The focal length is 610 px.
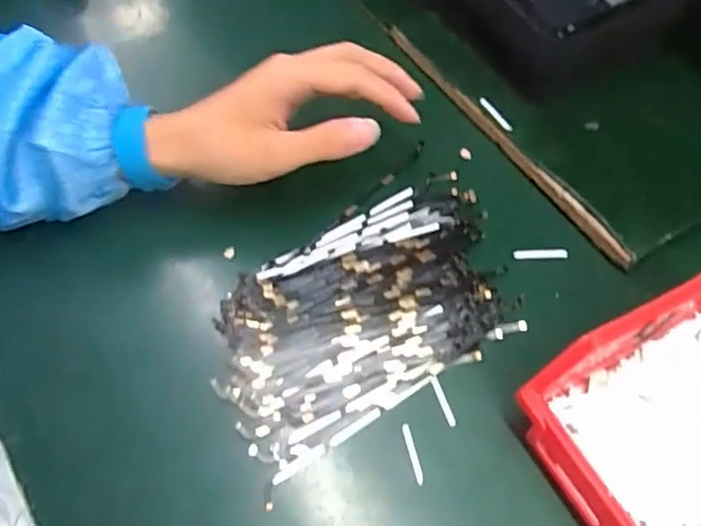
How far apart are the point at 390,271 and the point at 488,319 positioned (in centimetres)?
6.3

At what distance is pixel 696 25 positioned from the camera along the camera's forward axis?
0.46m

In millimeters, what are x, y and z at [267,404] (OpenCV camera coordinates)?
(-45, 79, 325)

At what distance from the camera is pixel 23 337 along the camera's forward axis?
0.35 m

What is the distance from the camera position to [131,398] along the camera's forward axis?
0.34 m

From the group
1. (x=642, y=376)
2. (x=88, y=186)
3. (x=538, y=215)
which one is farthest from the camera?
(x=538, y=215)

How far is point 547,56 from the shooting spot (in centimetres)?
40.5

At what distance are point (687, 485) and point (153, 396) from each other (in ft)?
0.92

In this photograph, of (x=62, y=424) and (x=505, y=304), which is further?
(x=505, y=304)

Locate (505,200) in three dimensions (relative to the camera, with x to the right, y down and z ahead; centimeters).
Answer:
(9.8, -3.7, 40.0)

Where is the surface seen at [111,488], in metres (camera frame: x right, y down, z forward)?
(-0.128, 0.121, 0.309)

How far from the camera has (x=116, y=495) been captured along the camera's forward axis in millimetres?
308

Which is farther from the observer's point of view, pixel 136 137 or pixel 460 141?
pixel 460 141

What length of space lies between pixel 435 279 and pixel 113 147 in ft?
0.65

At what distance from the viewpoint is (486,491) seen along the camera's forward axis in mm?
317

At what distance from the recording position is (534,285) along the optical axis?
14.70 inches

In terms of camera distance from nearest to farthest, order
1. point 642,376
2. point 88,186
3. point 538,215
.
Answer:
point 642,376, point 88,186, point 538,215

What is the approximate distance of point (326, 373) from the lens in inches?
13.25

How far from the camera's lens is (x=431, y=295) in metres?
0.36

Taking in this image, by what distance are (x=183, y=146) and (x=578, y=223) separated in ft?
0.78

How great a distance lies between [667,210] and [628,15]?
123mm

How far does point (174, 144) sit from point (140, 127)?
0.02 meters

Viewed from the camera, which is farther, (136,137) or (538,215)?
(538,215)
